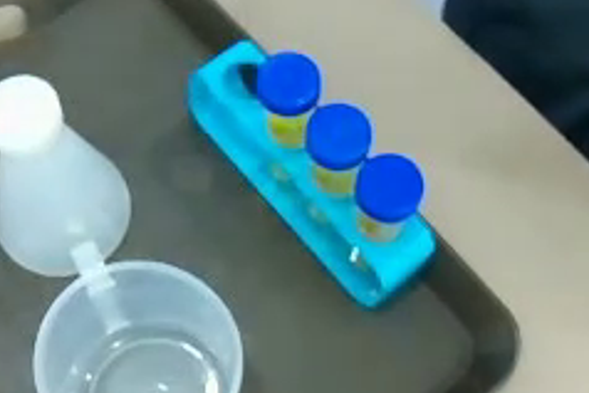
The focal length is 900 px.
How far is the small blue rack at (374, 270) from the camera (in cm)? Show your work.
Real span ≈ 17.3 cm
Opposite edges: (203, 66), (409, 281)
Apparent span = √((409 − 203)² + (281 − 66)²) = 298 px
Depth = focal length × real span / apparent span = 900 × 17.3 / 298 = 52.2 cm
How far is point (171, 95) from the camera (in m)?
0.585
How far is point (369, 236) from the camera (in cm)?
48.0
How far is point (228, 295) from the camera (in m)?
0.530
